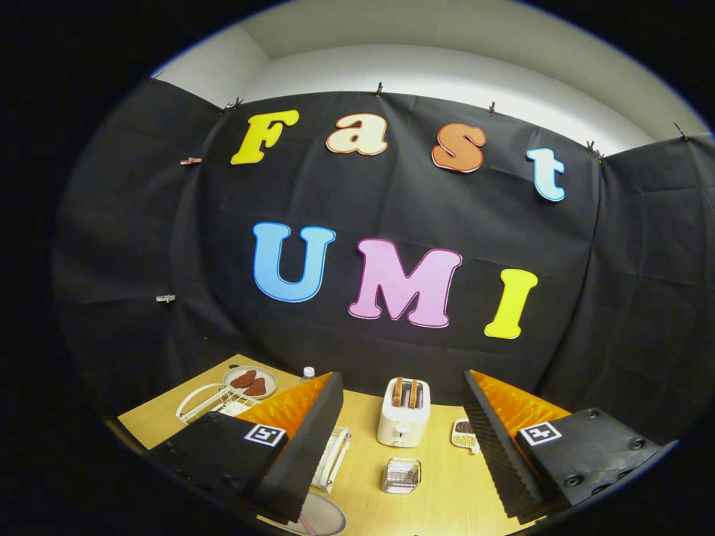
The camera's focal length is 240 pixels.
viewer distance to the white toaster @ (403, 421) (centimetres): 45.5
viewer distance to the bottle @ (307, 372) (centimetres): 57.8
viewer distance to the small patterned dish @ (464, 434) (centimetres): 50.4
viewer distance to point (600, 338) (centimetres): 54.5
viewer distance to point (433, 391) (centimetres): 79.5
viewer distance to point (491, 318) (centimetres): 75.1
